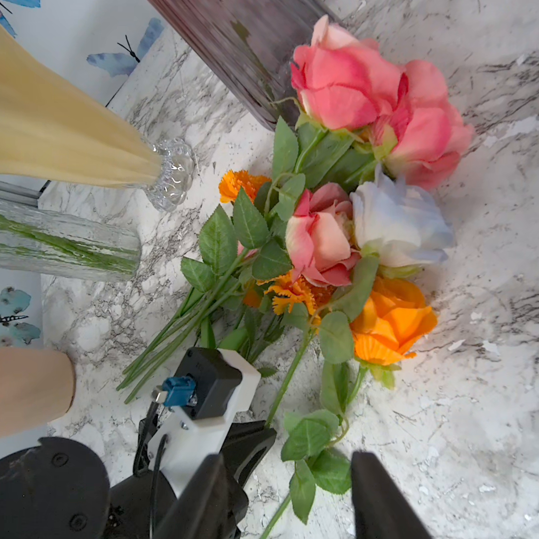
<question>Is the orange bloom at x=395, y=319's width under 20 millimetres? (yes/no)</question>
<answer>No.</answer>
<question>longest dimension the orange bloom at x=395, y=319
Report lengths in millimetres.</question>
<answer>57</answer>
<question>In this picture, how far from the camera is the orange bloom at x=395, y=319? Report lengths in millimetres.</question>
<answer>212</answer>
